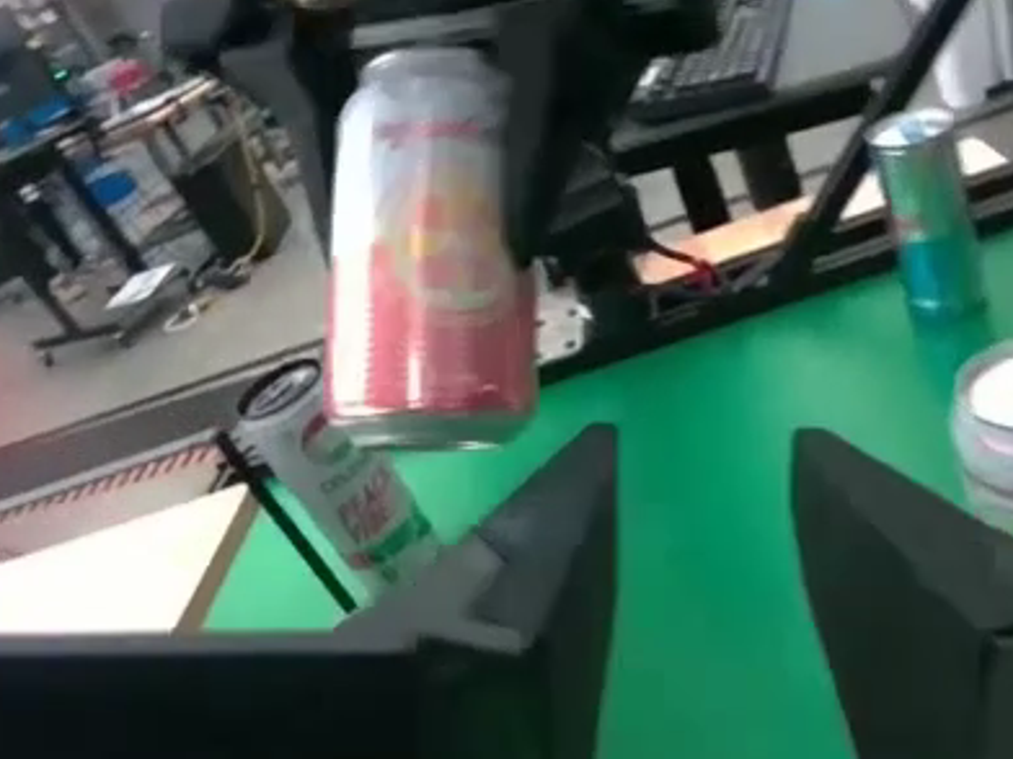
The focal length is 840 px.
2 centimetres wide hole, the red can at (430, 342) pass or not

No

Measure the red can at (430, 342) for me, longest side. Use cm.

12.1 centimetres

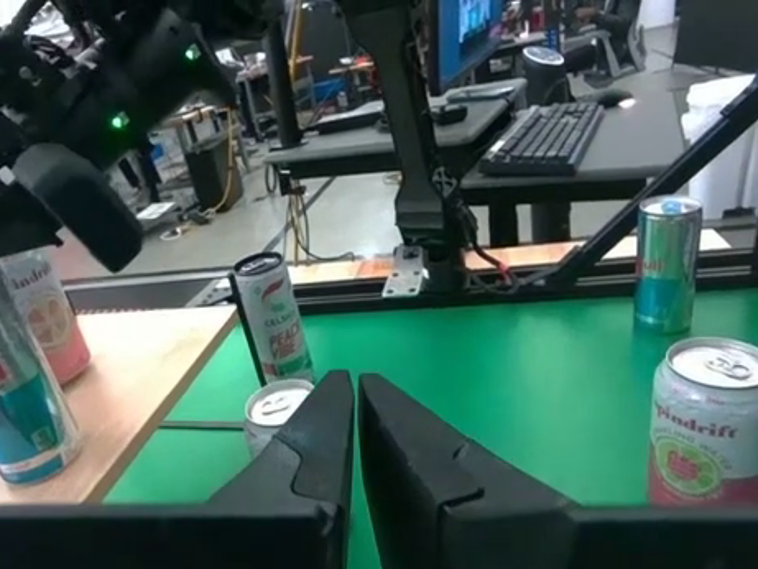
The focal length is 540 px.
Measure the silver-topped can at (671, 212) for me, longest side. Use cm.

14.0 centimetres

